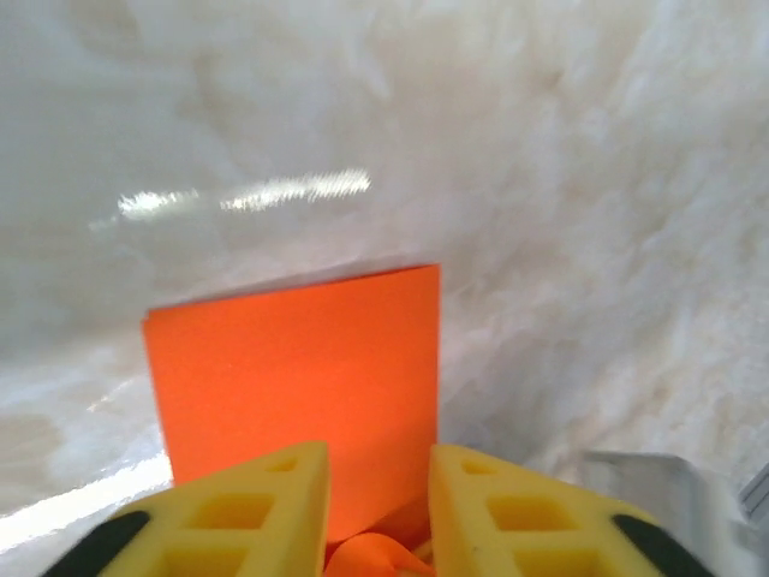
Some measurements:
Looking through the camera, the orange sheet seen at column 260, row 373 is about 13.9cm away.
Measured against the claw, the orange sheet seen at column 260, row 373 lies left.
